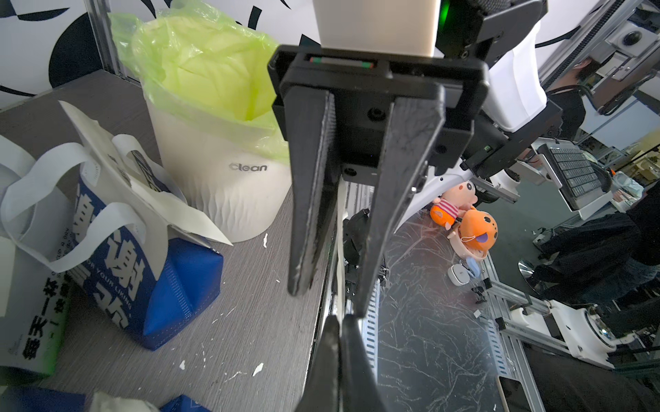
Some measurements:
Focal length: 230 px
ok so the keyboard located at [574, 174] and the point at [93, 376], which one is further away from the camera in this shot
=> keyboard located at [574, 174]
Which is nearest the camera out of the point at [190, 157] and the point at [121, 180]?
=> point at [121, 180]
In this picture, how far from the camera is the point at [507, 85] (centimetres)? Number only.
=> 27.2
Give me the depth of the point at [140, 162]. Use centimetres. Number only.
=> 26.9
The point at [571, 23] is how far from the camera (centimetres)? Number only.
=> 47.4
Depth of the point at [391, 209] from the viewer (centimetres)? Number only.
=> 9.1
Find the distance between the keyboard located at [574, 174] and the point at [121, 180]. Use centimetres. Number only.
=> 79.9
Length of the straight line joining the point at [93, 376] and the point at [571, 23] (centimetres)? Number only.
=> 99.1
